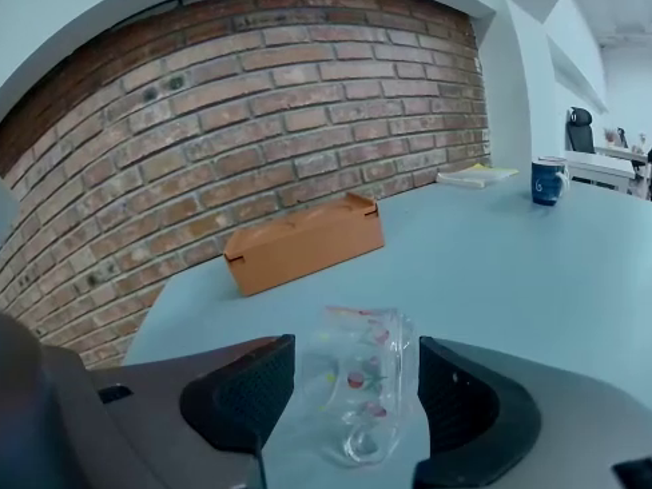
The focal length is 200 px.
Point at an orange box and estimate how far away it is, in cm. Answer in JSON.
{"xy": [305, 245], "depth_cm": 28.9}
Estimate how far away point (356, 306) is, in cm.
23.2
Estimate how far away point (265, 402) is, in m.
0.07
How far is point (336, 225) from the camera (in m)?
0.29
